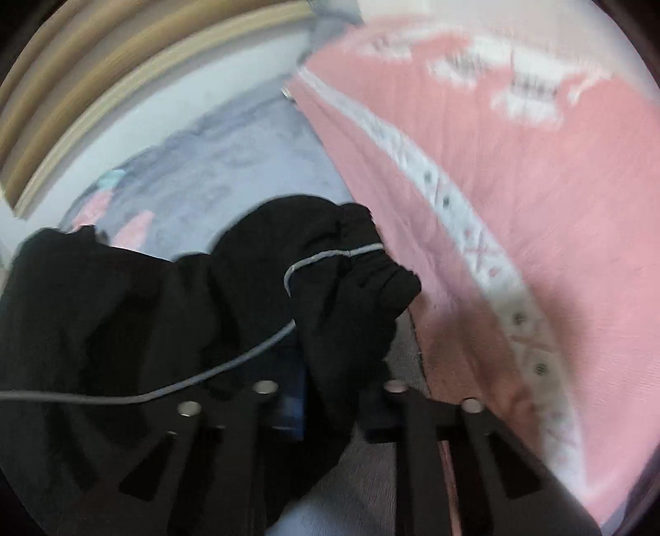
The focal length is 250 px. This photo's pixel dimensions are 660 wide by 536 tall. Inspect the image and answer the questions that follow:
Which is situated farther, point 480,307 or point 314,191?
point 314,191

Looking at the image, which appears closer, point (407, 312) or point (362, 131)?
point (407, 312)

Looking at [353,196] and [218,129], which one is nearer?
[353,196]

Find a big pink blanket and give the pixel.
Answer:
(557, 231)

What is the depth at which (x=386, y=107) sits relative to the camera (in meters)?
0.168

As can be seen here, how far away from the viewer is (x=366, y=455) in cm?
9.9

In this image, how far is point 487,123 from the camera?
98 millimetres

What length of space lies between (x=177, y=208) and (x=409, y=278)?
315 millimetres

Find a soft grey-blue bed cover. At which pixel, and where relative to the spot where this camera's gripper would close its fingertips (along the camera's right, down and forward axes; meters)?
(231, 165), offset (-0.141, -0.194, 0.194)

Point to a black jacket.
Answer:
(124, 322)

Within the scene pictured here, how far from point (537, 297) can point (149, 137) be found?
2.923 ft

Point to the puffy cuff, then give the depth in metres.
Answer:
[371,264], 0.117 metres

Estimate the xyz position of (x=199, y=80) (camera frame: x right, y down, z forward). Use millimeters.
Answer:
(-358, -536, 479)

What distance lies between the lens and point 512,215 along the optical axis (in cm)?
8.7

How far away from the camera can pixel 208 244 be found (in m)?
0.226

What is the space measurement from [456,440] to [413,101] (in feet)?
0.639

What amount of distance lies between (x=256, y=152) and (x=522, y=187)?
0.338m

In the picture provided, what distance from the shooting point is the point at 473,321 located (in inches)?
4.02

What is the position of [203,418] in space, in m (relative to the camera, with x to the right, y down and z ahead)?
(-0.040, 0.046, 0.065)

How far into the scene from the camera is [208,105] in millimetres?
549

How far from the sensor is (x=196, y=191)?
0.306 m
